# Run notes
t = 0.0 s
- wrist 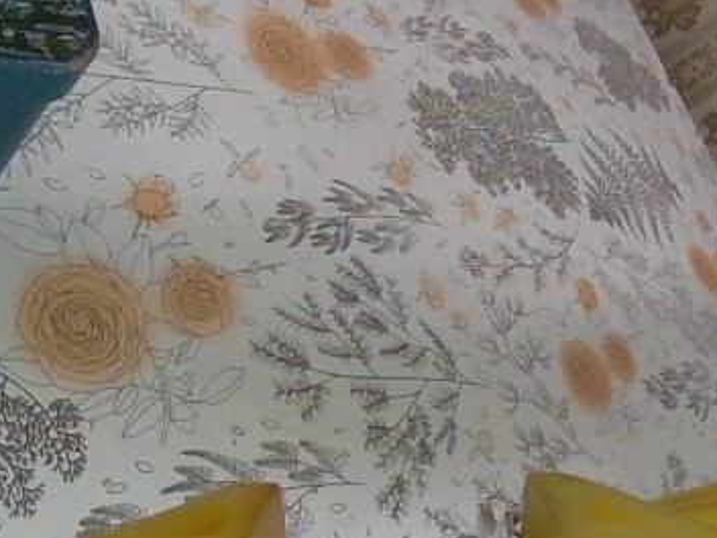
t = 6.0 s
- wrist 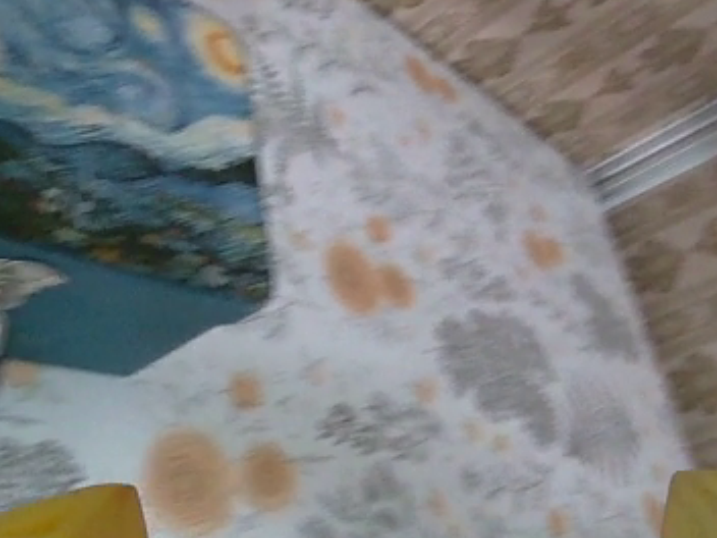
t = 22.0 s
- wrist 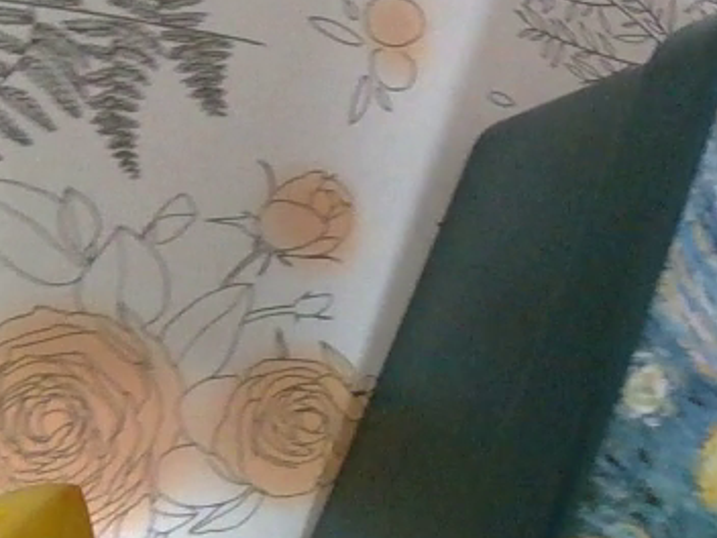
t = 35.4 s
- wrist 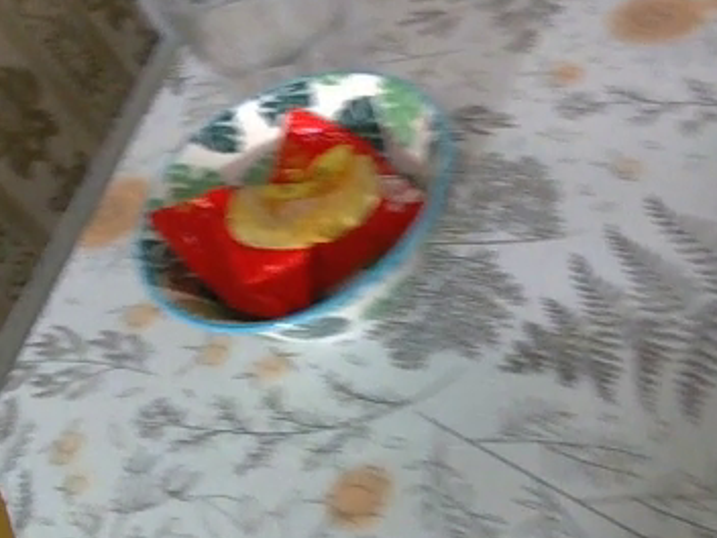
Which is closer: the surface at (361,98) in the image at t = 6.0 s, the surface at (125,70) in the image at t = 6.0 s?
surface at (125,70) in the image at t = 6.0 s
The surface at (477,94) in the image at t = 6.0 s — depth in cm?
74.0
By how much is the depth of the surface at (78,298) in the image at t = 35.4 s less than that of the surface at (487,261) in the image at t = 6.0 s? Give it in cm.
22.7
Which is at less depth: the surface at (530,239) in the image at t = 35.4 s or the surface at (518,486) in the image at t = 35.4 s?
surface at (518,486) in the image at t = 35.4 s
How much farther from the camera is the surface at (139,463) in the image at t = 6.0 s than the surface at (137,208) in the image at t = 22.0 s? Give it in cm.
15.3
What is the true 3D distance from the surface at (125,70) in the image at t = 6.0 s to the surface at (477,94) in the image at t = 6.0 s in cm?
52.1
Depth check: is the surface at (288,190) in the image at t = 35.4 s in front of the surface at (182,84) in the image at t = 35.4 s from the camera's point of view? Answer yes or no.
yes
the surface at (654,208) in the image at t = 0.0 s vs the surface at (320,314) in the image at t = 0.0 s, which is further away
surface at (654,208) in the image at t = 0.0 s
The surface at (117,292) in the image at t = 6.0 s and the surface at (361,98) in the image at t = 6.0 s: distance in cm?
35.2
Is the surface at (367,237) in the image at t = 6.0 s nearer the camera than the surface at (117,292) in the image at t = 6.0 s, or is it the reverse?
surface at (117,292) in the image at t = 6.0 s
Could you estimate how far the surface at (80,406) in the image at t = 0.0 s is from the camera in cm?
23.2
